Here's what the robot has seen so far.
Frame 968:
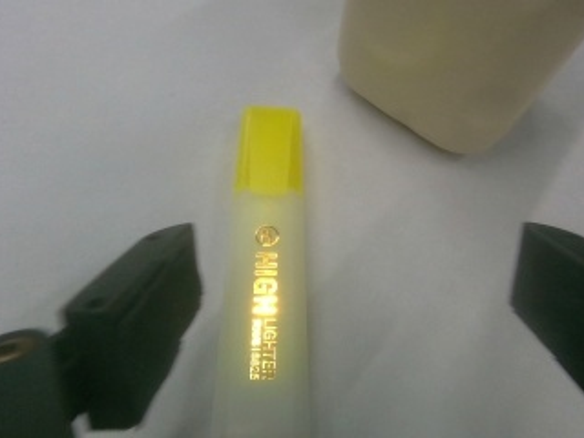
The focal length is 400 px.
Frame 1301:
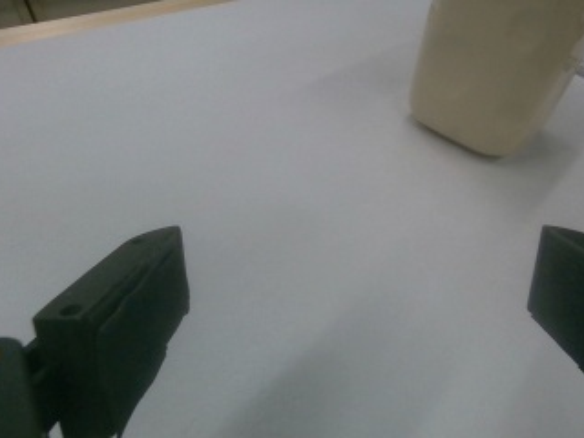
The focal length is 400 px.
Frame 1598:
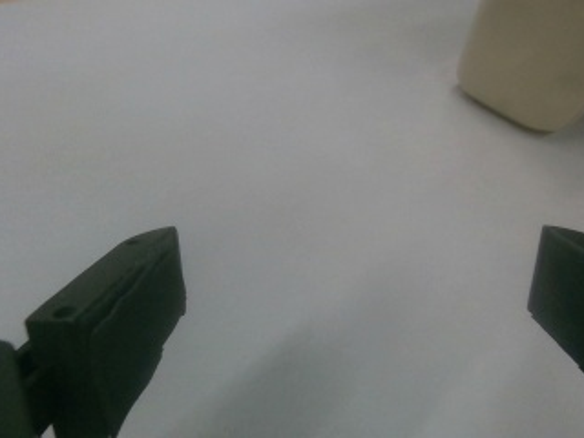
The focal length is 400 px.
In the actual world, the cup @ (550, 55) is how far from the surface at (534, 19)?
0.021 metres
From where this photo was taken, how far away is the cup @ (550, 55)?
0.203 metres
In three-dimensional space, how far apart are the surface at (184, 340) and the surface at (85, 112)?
0.156 metres
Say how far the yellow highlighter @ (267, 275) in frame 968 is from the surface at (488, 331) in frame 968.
0.078 metres
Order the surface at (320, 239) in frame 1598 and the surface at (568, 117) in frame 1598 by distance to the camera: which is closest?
the surface at (320, 239) in frame 1598
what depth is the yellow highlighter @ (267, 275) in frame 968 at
0.122 metres
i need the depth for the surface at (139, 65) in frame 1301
0.316 metres
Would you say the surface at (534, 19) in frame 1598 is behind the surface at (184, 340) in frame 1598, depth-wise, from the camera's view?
yes
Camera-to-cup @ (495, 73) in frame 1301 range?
0.208 metres
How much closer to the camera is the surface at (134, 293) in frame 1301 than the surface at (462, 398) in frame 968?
0.049 metres
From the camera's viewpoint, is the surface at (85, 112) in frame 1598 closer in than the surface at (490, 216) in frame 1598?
no
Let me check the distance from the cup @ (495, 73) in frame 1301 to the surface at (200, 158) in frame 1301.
0.173 metres
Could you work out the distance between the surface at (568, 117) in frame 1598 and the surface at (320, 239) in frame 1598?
0.169 metres
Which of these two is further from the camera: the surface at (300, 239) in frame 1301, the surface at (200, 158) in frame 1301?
the surface at (200, 158) in frame 1301
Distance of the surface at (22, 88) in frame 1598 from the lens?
0.245 metres
